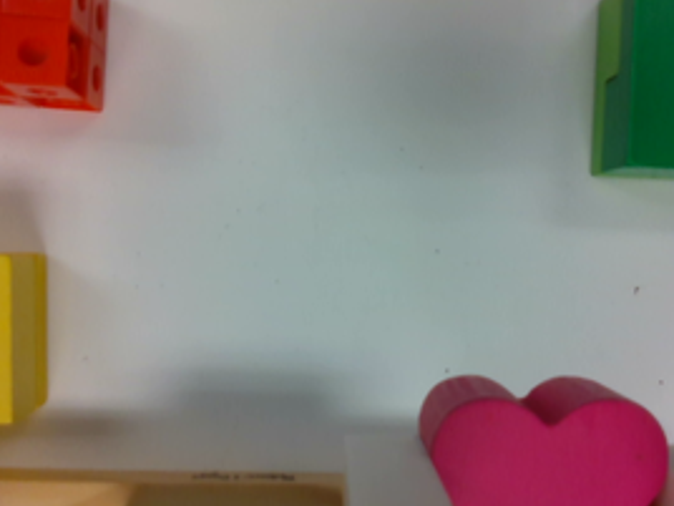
**point (594, 210) or the spot seen at (552, 472) nearer to camera**
The spot seen at (552, 472).

**distance camera point (386, 258)**
Roughly 26.1 centimetres.

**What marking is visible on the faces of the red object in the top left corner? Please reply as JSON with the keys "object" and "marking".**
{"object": "red object", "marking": "round holes"}

**What's the straight distance from the spot seen at (552, 472) over to point (44, 424)?**
Roughly 18.6 centimetres.

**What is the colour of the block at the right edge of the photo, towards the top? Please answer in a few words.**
Green

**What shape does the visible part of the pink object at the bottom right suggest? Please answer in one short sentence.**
Its two rounded lobes with a notch between them suggest a heart.

